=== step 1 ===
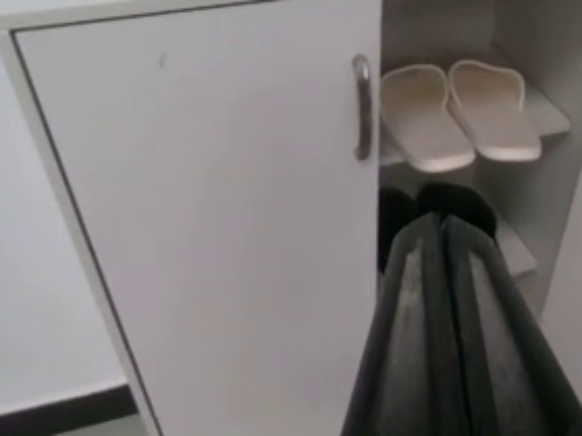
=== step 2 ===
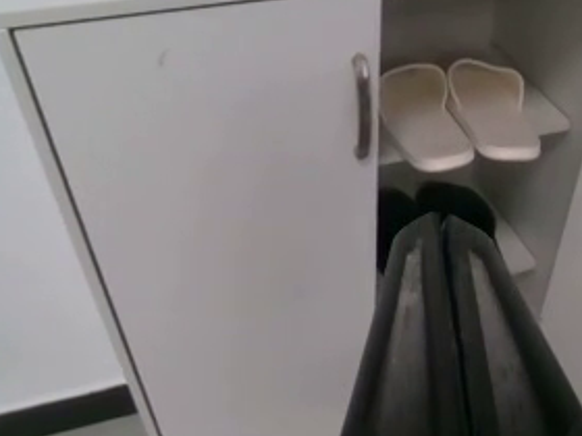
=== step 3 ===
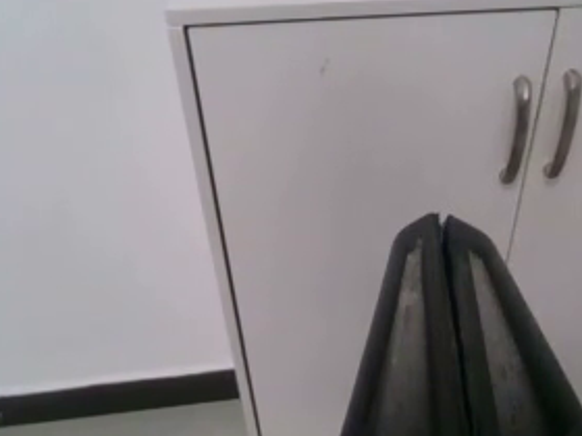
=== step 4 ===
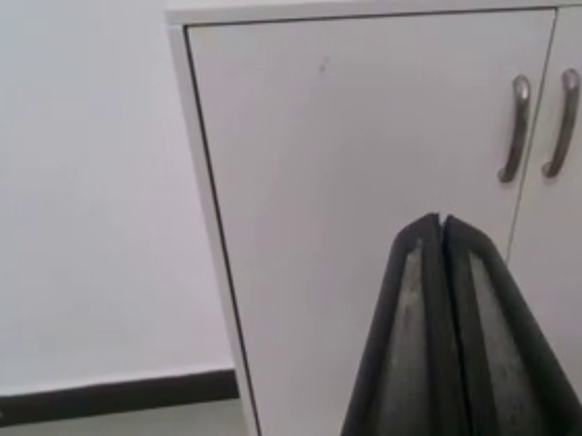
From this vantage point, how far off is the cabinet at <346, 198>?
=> ~0.552 metres
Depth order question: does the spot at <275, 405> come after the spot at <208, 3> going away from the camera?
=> yes
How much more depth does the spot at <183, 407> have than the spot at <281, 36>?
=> ~0.719 metres
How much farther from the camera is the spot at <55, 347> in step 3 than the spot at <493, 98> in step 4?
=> 0.581 metres
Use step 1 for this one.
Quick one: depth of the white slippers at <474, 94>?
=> ~0.748 metres
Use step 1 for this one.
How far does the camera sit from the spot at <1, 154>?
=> ~0.863 metres
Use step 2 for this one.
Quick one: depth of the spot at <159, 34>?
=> ~0.493 metres
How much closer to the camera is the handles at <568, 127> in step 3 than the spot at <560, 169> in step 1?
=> 0.270 metres
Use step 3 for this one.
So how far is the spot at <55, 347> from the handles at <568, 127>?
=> ~0.851 metres
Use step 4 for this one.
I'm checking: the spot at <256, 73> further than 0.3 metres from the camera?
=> yes
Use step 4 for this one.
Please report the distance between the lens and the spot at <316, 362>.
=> ~0.686 metres
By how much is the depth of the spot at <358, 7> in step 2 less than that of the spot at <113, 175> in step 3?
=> 0.374 metres
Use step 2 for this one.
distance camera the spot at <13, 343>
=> ~1.051 metres
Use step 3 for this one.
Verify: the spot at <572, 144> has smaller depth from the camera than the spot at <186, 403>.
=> yes
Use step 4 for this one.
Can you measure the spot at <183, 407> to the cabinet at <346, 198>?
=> ~0.747 metres
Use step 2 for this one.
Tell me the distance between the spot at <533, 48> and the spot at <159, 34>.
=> ~0.498 metres
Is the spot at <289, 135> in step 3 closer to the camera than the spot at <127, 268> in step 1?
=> yes
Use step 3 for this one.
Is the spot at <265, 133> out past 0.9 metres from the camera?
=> no
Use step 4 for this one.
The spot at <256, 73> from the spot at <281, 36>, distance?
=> ~0.031 metres
